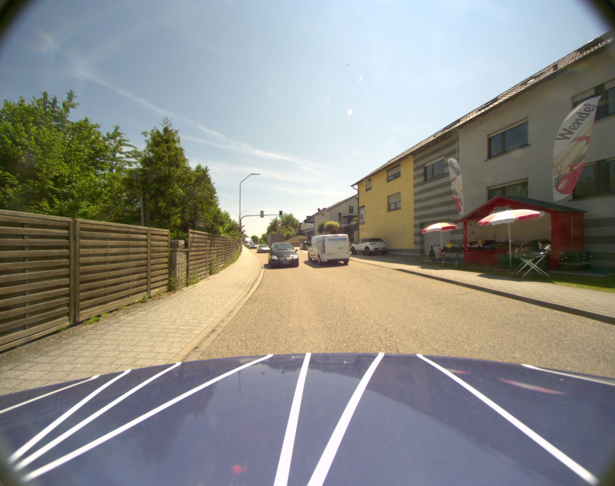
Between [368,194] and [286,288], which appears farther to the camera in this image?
[368,194]

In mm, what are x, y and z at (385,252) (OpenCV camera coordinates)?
(6616, 631, 18701)

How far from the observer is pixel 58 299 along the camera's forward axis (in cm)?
348

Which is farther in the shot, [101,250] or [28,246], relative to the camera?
[101,250]

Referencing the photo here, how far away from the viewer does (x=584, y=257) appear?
309 inches

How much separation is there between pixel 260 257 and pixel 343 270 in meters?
13.9

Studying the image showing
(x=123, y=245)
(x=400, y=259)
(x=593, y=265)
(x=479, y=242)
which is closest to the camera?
(x=123, y=245)

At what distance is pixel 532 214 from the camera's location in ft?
26.8

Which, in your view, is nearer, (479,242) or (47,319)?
(47,319)

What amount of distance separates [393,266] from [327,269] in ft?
12.5

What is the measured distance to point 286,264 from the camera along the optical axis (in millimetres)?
12964

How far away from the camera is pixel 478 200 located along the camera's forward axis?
11.9 m

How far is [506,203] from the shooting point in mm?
8835

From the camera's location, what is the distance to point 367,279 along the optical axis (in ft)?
30.1

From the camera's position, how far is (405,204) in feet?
56.4

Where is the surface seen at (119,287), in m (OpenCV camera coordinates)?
(-4.09, 0.91, 4.66)

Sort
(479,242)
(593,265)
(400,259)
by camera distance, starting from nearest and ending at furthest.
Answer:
(593,265)
(479,242)
(400,259)

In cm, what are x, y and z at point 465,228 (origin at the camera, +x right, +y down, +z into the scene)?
(770, -83, 1062)

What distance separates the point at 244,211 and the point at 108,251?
2020 inches

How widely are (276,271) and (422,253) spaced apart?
10794 millimetres

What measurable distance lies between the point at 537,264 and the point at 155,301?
1227cm

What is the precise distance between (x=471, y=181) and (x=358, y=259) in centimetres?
846

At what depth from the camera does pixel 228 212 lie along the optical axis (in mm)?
19803
